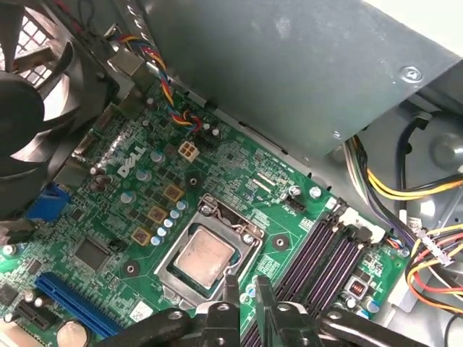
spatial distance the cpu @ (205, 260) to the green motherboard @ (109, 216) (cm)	7.6
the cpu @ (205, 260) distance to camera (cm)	19.3
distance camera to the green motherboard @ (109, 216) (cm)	20.4
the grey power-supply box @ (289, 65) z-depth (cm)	11.4
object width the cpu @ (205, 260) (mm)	29
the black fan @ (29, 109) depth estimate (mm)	120
